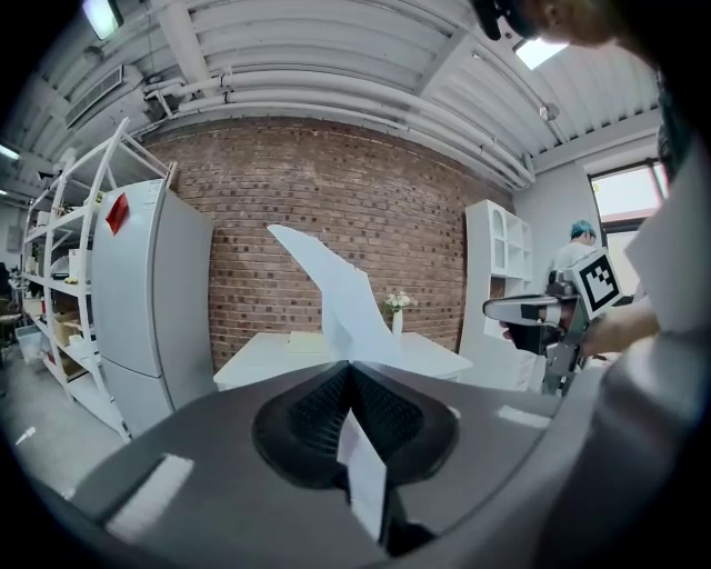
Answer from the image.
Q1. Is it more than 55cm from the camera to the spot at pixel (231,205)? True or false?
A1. true

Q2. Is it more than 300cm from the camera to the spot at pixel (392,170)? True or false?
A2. false

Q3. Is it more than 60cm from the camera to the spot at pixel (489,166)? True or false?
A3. true

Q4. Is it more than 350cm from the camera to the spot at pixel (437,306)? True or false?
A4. false

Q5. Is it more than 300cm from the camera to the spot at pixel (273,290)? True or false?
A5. false

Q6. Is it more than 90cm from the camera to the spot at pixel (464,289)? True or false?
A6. true

